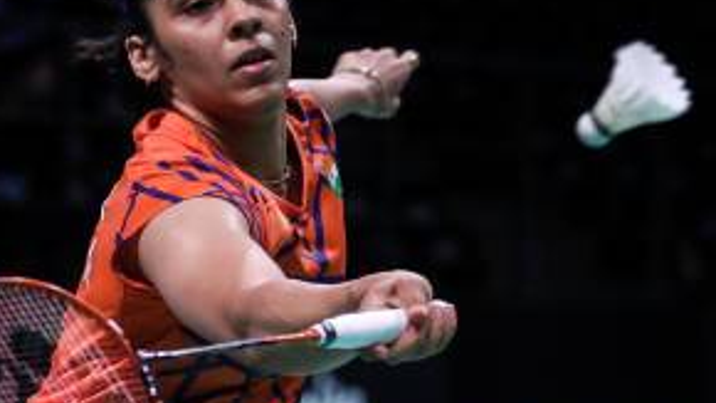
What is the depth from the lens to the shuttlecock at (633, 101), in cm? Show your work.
Opposite edges: (575, 133), (690, 89)
Actual size across the line of sight ≈ 19.6 cm
Size in the image = sqrt((690 - 575)^2 + (133 - 89)^2) = 123 px
Focal length ≈ 5540 px
Depth = focal length * actual size / size in the image = 5540 * 19.6 / 123 = 882.8 cm
